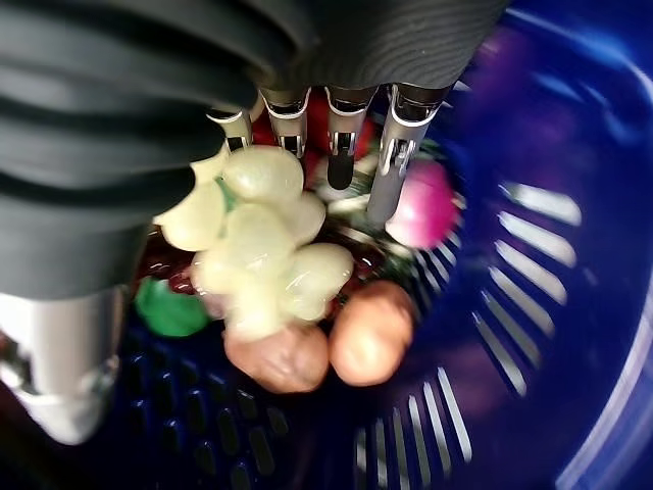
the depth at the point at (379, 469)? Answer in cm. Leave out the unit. 23.1
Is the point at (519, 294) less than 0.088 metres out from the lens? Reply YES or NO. NO.
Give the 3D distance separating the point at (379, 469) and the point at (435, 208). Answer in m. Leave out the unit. 0.201
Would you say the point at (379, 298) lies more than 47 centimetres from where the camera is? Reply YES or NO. NO.
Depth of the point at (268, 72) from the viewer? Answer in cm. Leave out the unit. 6.4
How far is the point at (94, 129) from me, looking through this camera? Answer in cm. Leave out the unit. 4.5
